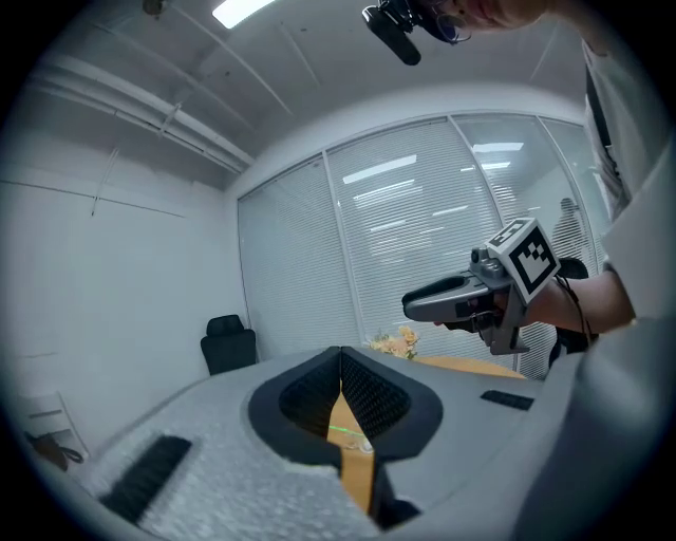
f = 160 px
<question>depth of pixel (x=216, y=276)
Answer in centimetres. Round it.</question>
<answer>Close to 143 centimetres.</answer>
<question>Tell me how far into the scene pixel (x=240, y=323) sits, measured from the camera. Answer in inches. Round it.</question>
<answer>I'd estimate 54 inches.</answer>
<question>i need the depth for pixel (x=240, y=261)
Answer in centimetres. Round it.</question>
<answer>Its depth is about 152 centimetres.</answer>
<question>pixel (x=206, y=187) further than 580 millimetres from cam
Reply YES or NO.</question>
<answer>YES</answer>
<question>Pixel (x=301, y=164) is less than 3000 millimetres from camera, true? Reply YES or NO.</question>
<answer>YES</answer>
